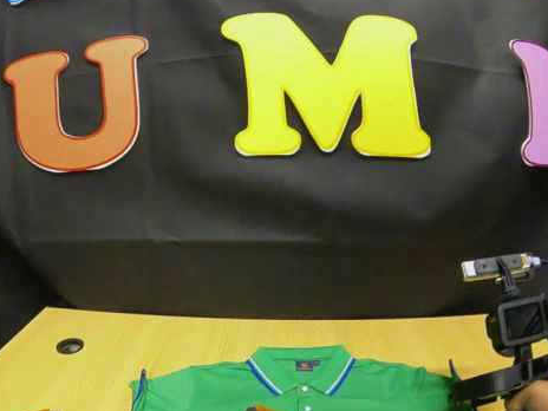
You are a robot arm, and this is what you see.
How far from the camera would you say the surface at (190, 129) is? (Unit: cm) 62.3 cm
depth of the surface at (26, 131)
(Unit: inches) 23.7 in
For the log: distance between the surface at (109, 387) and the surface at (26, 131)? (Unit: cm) 55.7 cm
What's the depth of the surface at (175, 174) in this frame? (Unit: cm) 63.3 cm
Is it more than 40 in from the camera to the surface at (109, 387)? no
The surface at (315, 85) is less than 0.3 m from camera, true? no
